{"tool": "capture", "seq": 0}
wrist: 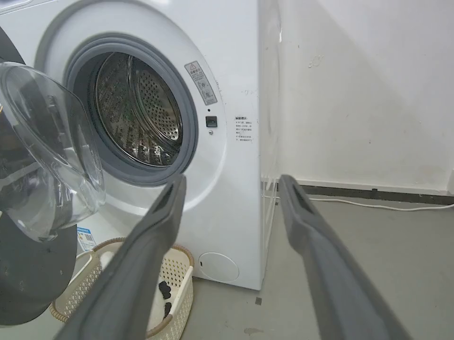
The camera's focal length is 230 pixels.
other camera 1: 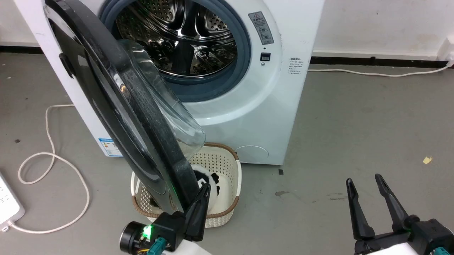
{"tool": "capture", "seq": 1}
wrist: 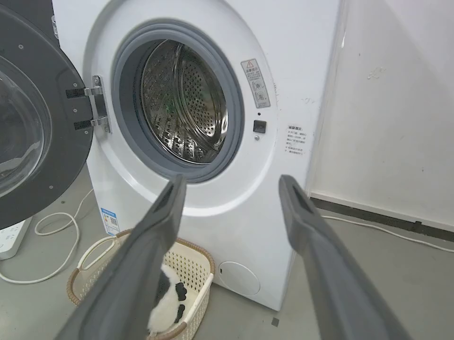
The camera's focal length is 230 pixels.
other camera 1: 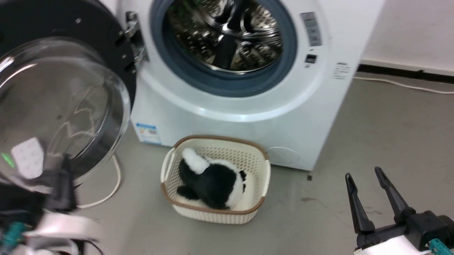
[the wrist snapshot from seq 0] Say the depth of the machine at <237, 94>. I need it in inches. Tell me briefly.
It's roughly 15.6 inches from the lens.
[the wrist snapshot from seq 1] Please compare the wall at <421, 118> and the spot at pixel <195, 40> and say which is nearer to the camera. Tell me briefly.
The spot at pixel <195, 40> is the nearer one.
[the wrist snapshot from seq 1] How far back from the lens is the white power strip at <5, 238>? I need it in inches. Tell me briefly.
It's 30.3 inches away.
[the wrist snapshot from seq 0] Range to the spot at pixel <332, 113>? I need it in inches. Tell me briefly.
It's about 33.9 inches away.
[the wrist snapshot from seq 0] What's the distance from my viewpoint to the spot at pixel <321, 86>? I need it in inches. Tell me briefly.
It's 32.8 inches away.
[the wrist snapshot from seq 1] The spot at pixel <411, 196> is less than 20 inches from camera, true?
no
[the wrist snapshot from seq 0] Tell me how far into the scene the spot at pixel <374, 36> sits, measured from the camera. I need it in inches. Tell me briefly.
The spot at pixel <374, 36> sits about 28.5 inches away.
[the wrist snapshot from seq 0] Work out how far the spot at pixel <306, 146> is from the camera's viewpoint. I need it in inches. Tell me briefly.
Somewhere near 37.2 inches.
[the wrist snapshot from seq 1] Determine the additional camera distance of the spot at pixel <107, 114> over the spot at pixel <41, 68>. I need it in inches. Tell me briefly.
by 5.0 inches
